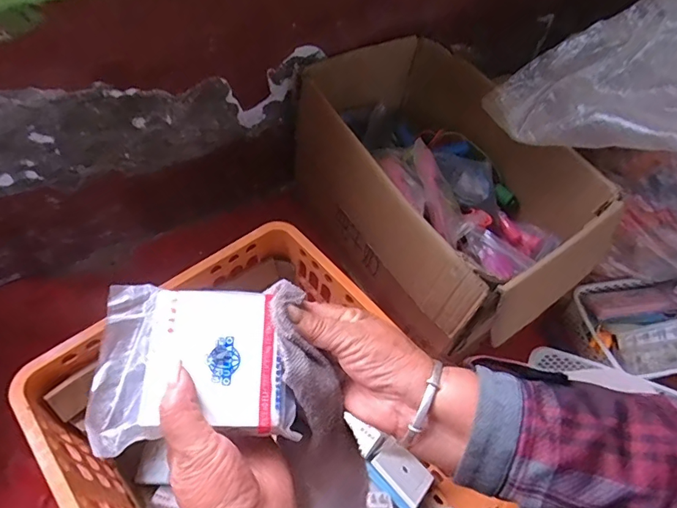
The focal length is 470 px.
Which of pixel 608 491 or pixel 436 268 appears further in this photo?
pixel 436 268

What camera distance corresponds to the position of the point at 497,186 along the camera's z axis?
940 millimetres

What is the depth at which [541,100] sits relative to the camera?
793 millimetres

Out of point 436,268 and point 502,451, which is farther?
point 436,268

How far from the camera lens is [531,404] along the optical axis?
301 mm

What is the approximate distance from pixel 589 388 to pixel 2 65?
2.512 feet

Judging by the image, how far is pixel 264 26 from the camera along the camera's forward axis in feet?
2.60

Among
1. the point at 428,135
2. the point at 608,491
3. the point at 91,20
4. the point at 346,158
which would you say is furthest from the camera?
the point at 428,135

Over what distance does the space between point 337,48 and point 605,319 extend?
748 mm

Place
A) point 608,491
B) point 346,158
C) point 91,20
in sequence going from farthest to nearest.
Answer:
point 346,158 > point 91,20 > point 608,491

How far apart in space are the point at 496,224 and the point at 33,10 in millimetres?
806

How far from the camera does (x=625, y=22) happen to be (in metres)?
0.74

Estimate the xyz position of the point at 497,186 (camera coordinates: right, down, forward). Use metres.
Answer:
(0.319, -0.135, 0.940)

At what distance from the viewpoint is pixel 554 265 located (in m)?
0.77

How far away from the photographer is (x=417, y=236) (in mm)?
707

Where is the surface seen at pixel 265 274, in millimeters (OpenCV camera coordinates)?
(-113, 32, 730)

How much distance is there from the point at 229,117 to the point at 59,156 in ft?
0.98

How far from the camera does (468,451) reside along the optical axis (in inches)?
11.83

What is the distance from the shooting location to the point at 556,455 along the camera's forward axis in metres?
0.29

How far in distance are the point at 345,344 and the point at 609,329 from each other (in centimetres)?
74.6

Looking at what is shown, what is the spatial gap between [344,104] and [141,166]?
17.81 inches

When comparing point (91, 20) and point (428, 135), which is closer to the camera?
point (91, 20)

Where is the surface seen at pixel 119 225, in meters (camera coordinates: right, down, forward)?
(-0.436, -0.057, 0.934)
